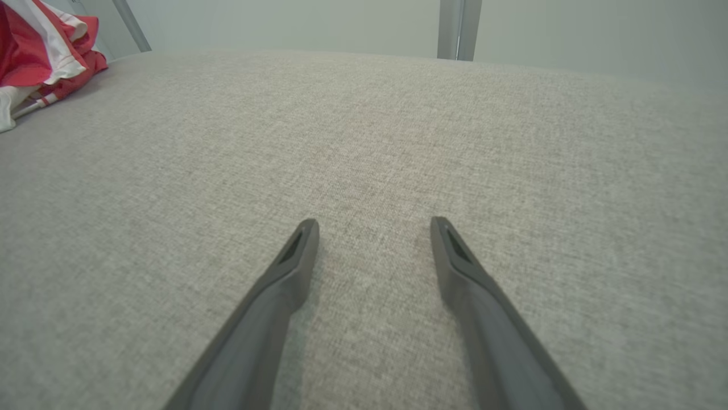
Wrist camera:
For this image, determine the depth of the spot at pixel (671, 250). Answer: 9.2 cm
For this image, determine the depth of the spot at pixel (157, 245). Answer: 11.7 cm
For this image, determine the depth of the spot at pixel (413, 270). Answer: 9.7 cm
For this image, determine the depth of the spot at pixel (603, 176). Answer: 12.0 cm
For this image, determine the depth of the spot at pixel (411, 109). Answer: 17.4 cm
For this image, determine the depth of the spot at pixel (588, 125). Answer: 14.9 cm
